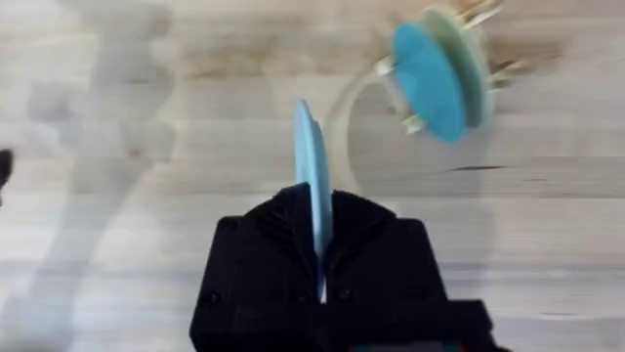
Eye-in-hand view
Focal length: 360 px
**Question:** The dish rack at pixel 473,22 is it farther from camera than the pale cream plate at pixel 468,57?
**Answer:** Yes.

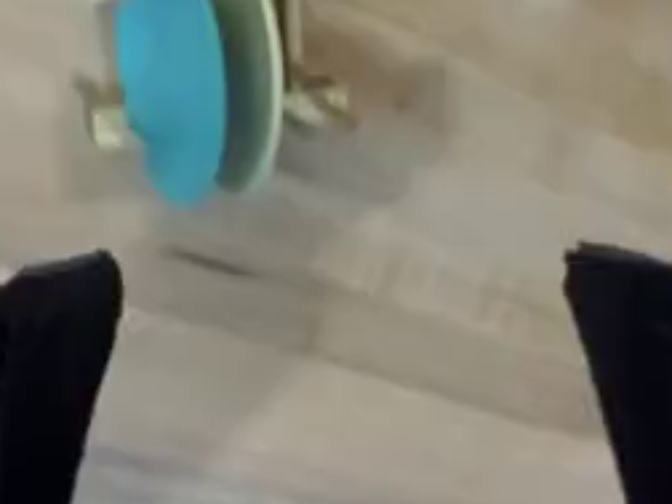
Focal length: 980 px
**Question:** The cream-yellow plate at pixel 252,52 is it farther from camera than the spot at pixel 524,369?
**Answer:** No.

